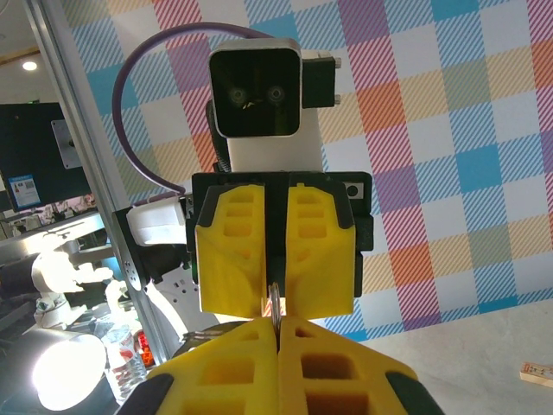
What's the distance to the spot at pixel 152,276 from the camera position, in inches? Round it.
19
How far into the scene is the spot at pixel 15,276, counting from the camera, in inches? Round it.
39
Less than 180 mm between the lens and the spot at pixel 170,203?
No
